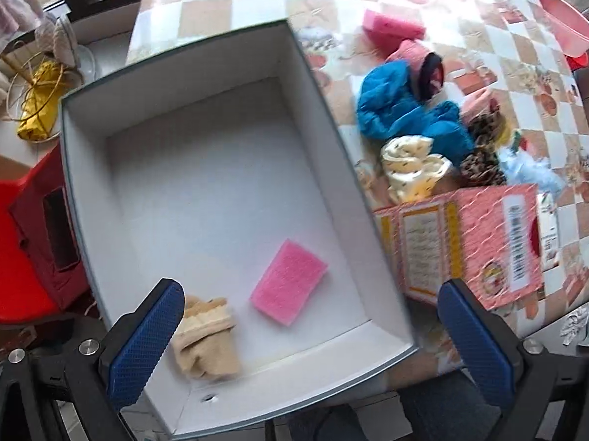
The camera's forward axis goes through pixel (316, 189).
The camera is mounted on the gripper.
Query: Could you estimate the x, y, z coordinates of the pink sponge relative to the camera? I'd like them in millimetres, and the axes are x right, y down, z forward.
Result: [-19, 83, 262]
